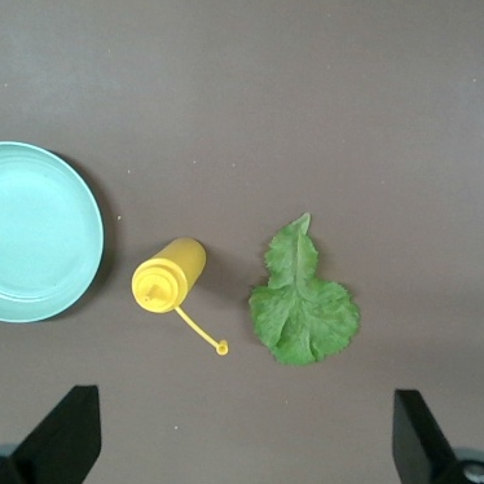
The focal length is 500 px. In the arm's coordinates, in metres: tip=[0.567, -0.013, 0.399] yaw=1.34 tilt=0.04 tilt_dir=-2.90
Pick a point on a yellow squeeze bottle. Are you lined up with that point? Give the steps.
Yellow squeeze bottle: at (168, 273)
Going straight down, the gripper lands at: (276, 242)
Gap right in the picture ~ -0.088 m
Gap up in the picture ~ -0.007 m
Picture right, in the arm's axes = (cos(yaw), sin(yaw)) = (cos(1.34), sin(1.34)) = (0.229, 0.973)
Picture up, in the arm's axes = (-sin(yaw), cos(yaw)) = (-0.973, 0.229)
Move = gap right * picture right + gap up * picture up = -0.088 * (0.229, 0.973) + (-0.007) * (-0.973, 0.229) = (-0.013, -0.087) m
New position = tip + move = (0.567, -0.013) + (-0.013, -0.087) = (0.554, -0.100) m
Length of the move = sqrt((-0.013)**2 + (-0.087)**2) = 0.088 m
Lined up (within 0.02 m)? 0.088 >= 0.02, so no
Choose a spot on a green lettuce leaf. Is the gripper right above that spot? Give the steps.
Green lettuce leaf: at (302, 300)
Going straight down, the gripper lands at: (276, 242)
Gap right in the picture ~ 0.027 m
Gap up in the picture ~ -0.067 m
Picture right, in the arm's axes = (cos(yaw), sin(yaw)) = (cos(1.34), sin(1.34)) = (0.229, 0.973)
Picture up, in the arm's axes = (-sin(yaw), cos(yaw)) = (-0.973, 0.229)
Move = gap right * picture right + gap up * picture up = 0.027 * (0.229, 0.973) + (-0.067) * (-0.973, 0.229) = (0.071, 0.011) m
New position = tip + move = (0.567, -0.013) + (0.071, 0.011) = (0.638, -0.002) m
Length of the move = sqrt(0.071**2 + 0.011**2) = 0.072 m
Lined up (within 0.02 m)? 0.072 >= 0.02, so no
